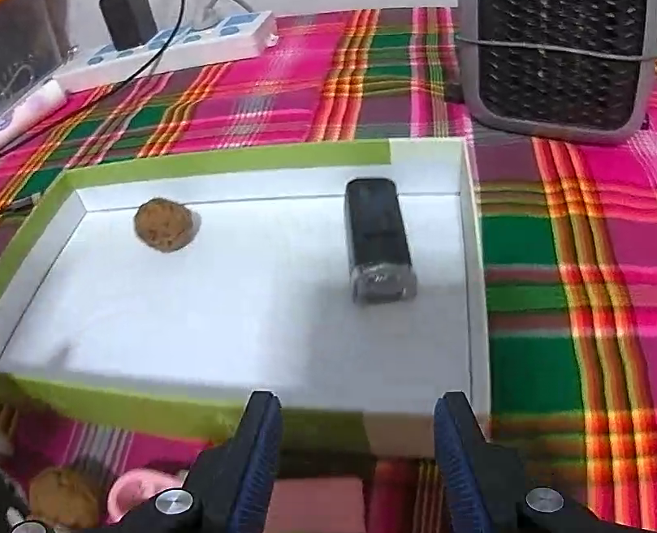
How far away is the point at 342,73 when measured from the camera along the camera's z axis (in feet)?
1.248

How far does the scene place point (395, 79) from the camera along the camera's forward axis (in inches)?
13.96

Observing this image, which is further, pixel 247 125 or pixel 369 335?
pixel 247 125

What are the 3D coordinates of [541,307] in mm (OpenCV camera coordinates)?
(90, 17, 199)

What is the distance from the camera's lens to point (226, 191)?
0.905 ft

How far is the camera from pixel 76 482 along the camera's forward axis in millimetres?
156

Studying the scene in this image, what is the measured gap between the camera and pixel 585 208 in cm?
23.4

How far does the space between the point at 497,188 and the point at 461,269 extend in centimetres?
6.6

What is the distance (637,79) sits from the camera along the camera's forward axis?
22.5 cm

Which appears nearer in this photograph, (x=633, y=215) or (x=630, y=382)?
(x=630, y=382)

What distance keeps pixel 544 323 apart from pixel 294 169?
147mm

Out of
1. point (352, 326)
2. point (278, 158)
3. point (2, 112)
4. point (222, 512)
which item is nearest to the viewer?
point (222, 512)

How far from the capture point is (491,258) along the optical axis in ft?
0.733

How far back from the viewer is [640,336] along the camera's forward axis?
179mm

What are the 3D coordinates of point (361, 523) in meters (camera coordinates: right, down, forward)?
(0.009, 0.078, 0.138)

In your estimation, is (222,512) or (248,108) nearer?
(222,512)

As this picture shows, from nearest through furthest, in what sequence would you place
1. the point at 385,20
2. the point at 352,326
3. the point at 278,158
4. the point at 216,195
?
the point at 352,326 < the point at 278,158 < the point at 216,195 < the point at 385,20

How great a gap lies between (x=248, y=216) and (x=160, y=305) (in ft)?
0.227

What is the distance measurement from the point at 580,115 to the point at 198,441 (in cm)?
26.0

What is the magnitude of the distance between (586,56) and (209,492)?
0.881 feet

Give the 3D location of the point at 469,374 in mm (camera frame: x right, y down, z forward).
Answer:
(54, 41, 182)

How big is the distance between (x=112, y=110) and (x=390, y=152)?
307mm

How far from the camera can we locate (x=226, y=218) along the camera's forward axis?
10.65 inches
